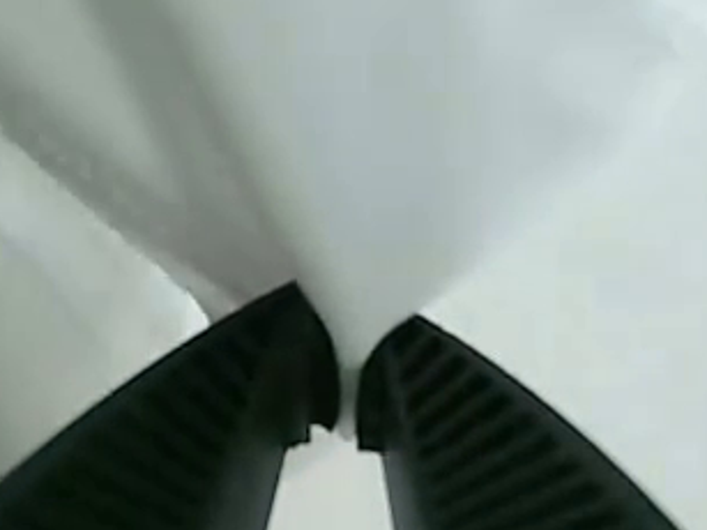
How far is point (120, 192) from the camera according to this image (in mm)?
160

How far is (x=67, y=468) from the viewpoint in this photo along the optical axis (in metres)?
0.101

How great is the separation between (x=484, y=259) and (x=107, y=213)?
6.0 centimetres

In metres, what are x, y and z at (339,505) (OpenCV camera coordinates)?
(-0.002, 0.042, 0.186)

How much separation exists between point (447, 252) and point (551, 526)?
0.246 ft

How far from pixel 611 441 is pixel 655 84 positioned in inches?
2.52

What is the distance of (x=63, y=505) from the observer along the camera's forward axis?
0.096 m

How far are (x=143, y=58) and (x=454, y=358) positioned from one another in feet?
0.219

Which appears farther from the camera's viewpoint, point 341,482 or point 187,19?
point 341,482

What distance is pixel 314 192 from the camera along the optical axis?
0.514ft

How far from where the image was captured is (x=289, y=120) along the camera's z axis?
15.3 cm

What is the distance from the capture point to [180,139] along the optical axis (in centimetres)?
15.5

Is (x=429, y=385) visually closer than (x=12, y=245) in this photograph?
Yes

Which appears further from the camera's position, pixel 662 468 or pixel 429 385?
pixel 662 468

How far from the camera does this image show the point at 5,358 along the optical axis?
17.7cm

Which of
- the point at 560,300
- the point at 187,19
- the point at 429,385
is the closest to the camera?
the point at 429,385

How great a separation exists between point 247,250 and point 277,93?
0.025 m

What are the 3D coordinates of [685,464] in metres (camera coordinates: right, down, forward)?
(0.059, 0.035, 0.185)

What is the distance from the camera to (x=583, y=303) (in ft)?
0.577

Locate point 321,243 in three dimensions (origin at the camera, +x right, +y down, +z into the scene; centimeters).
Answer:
(-0.5, -0.3, 15.8)

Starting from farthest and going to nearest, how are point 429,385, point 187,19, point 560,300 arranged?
point 560,300
point 187,19
point 429,385

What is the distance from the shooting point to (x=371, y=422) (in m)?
0.125

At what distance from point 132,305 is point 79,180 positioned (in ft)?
0.076
